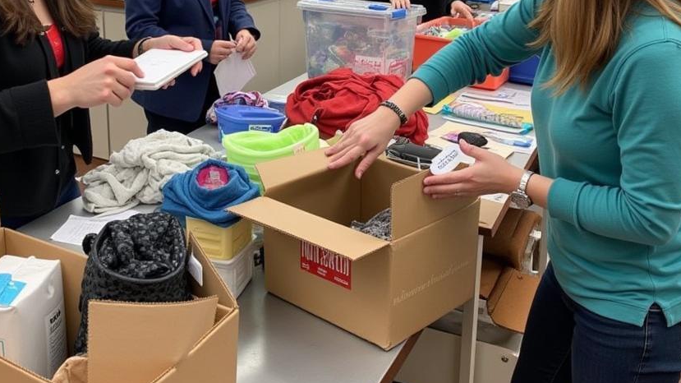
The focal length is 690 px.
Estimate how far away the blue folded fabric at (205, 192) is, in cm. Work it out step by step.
Opposite edges: (161, 192), (260, 192)
Actual span: about 18.3 cm
Span in pixels = 260 - 161 = 99 px
Depth = focal length * actual span / span in pixels = 690 * 18.3 / 99 = 127.5 cm
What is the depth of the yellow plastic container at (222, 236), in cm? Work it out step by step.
Opposite edges: (186, 232), (252, 234)
Actual span: about 12.1 cm
Span in pixels = sqrt((252 - 186)^2 + (234 - 232)^2) = 66 px
Depth = focal length * actual span / span in pixels = 690 * 12.1 / 66 = 126.5 cm
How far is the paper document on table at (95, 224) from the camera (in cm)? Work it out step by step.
Opposite edges: (51, 239), (138, 211)
Actual span: about 20.1 cm
Span in pixels = sqrt((138 - 51)^2 + (239 - 211)^2) = 91 px
Depth = focal length * actual span / span in pixels = 690 * 20.1 / 91 = 152.4 cm
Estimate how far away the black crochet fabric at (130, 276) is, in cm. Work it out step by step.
Opposite edges: (176, 216), (75, 354)
Actual span: about 23.1 cm
Span in pixels = sqrt((176 - 75)^2 + (354 - 216)^2) = 171 px
Depth = focal length * actual span / span in pixels = 690 * 23.1 / 171 = 93.2 cm
